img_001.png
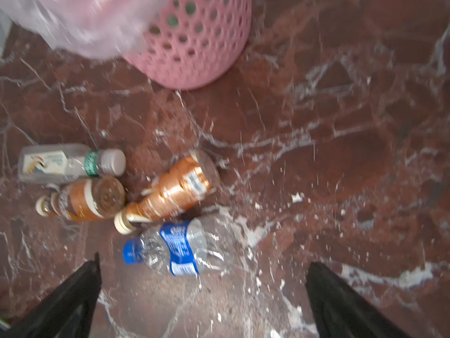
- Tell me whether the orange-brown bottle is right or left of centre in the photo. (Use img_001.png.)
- Left
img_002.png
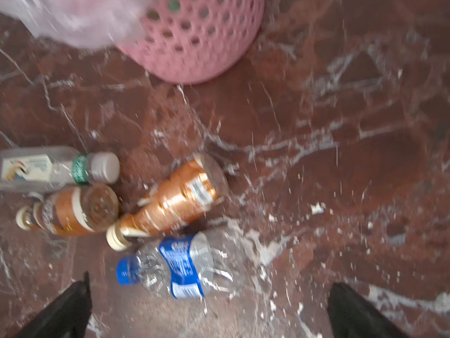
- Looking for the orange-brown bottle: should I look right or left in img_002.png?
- Left
